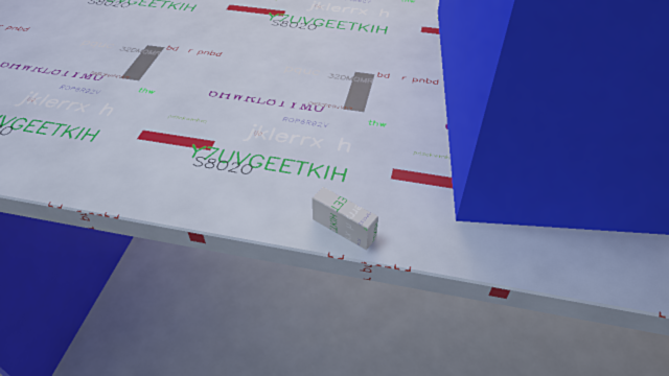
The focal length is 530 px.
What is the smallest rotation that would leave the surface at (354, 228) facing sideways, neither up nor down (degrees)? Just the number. 1
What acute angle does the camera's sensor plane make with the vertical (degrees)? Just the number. 48
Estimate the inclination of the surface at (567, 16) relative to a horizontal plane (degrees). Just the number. 90
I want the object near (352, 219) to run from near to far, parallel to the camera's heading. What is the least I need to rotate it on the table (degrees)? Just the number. 54
